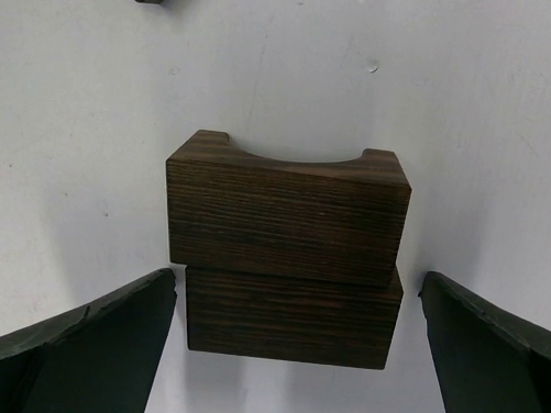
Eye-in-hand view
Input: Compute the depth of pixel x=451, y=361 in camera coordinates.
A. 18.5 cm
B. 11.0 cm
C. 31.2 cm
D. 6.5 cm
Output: B.
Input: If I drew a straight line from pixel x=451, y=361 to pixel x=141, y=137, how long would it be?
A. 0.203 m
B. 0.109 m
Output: B.
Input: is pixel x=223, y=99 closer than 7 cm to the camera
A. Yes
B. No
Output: B.
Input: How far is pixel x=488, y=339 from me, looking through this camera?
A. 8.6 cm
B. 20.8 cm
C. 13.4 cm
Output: A.
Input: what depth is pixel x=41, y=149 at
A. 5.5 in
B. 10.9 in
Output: A.
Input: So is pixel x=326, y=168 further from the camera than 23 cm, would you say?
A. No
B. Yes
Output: A.
